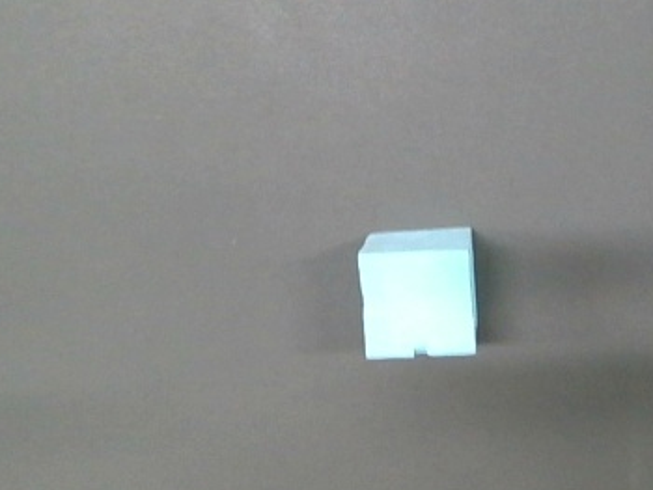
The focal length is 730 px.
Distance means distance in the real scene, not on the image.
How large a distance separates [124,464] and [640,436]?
0.344 meters

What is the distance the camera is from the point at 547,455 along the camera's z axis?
1.462 ft

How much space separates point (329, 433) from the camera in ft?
1.549

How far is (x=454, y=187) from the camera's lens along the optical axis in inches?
16.74

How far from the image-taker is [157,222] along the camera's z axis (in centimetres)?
46.6

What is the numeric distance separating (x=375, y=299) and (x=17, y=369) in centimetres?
27.0

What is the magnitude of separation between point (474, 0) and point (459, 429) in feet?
0.855

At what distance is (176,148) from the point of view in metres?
0.454

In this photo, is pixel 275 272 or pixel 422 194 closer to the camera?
pixel 422 194

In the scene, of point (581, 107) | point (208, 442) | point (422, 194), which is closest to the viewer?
point (581, 107)

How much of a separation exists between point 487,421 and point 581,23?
0.247m

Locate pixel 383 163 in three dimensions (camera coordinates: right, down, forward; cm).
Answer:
(3.4, -4.8, 43.1)

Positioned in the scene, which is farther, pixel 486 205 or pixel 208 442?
pixel 208 442

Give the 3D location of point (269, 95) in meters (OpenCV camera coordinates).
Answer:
(-0.032, -0.087, 0.437)

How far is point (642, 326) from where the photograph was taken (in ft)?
1.370

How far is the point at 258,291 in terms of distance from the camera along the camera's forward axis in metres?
0.462

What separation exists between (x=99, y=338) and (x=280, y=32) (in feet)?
0.747

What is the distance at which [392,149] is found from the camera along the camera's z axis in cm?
42.8

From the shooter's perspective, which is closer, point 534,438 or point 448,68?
point 448,68

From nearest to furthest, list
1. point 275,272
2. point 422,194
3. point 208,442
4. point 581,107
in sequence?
point 581,107, point 422,194, point 275,272, point 208,442

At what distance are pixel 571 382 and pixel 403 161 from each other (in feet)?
0.566

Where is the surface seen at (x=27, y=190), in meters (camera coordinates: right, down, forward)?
(-0.184, -0.033, 0.479)

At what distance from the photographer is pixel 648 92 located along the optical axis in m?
0.392
